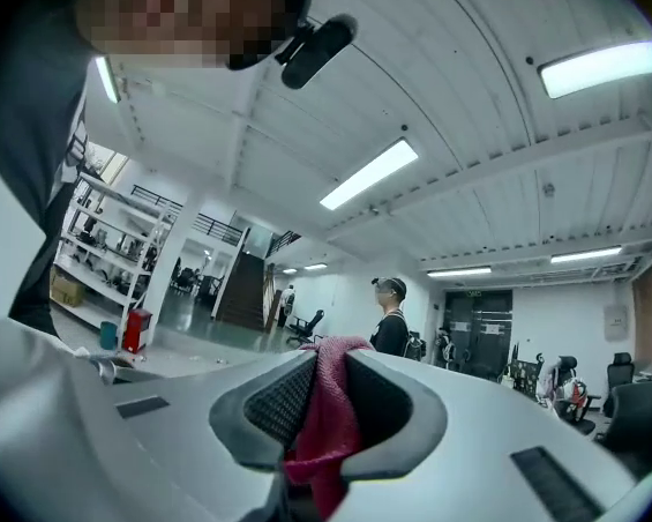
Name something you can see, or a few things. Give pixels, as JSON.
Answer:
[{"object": "cloth", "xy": [324, 416]}]

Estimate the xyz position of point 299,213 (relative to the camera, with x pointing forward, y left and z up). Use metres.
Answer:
(3.177, 0.496, 0.893)

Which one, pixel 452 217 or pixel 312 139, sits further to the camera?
pixel 452 217

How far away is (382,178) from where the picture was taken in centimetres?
140.8

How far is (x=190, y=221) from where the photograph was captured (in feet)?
7.92

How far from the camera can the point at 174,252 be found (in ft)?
7.45

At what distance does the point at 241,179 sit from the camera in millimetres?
2549

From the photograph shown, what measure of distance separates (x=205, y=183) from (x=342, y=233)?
2.54 meters

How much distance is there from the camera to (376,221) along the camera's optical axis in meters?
2.45

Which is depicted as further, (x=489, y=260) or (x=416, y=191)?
(x=489, y=260)

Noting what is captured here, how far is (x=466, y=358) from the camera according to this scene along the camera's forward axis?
1.92 m

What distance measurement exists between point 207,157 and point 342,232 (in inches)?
99.50

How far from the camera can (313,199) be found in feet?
8.80

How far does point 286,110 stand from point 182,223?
7.622ft

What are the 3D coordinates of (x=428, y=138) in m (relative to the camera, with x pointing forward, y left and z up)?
(1.252, -0.924, 1.125)

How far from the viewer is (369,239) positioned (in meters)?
3.49

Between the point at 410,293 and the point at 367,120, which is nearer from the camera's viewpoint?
the point at 367,120

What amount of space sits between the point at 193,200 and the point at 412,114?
3.20m
